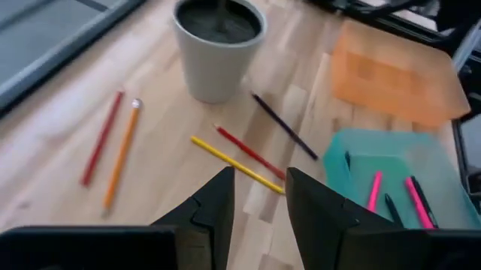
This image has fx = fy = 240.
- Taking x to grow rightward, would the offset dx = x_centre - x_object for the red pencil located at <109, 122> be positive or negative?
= positive
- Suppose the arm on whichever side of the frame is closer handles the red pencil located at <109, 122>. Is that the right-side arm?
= no
